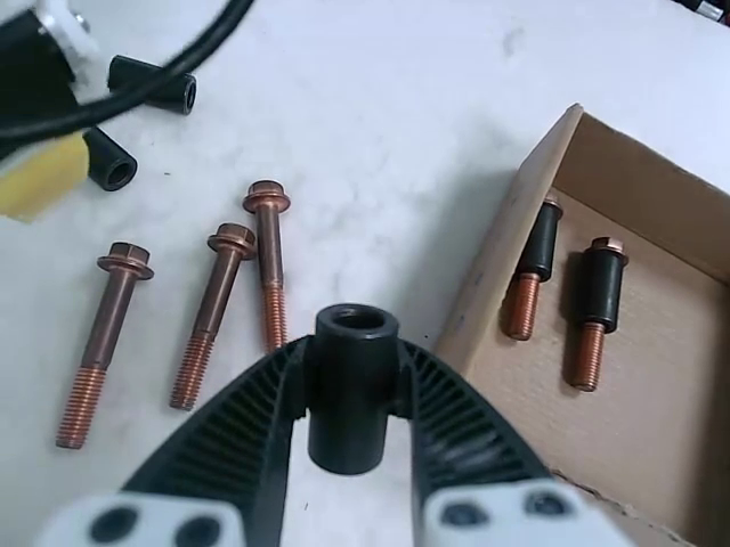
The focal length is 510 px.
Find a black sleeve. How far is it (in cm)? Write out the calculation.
Pixel: (355, 393)
Edges: (348, 474), (353, 305)
Apparent span = sqrt((353 - 348)^2 + (474 - 305)^2) = 169 px
Actual span: about 4.2 cm
Depth = focal length * actual span / apparent span = 510 * 4.2 / 169 = 12.7 cm
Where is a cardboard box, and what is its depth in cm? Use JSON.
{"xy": [513, 239], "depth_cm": 20.5}
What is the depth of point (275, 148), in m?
0.247
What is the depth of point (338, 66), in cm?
27.4
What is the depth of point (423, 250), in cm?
24.5
